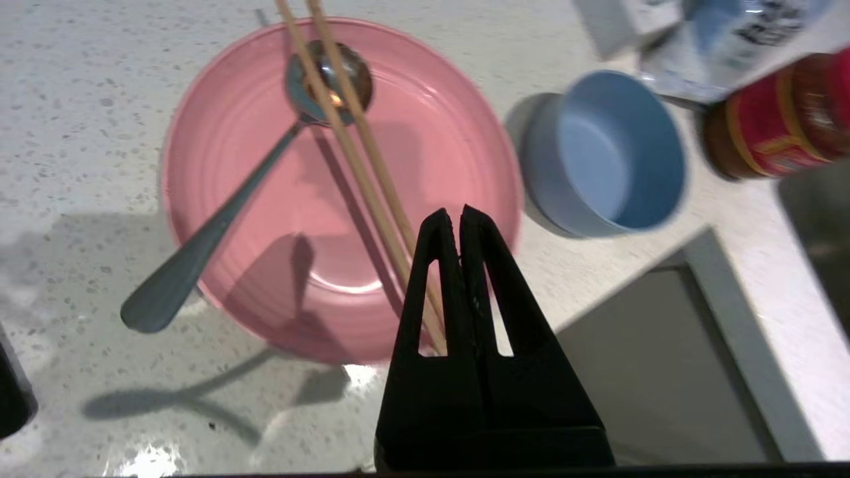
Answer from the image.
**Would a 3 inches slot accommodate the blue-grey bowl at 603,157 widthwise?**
No

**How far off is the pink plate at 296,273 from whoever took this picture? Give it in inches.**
It's roughly 9.4 inches from the lens.

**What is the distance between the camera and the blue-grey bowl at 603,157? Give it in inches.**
Looks like 13.0 inches.

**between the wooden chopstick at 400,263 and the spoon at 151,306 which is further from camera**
My answer is the wooden chopstick.

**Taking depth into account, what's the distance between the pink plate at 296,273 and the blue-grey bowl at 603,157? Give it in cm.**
It's about 24.2 centimeters.

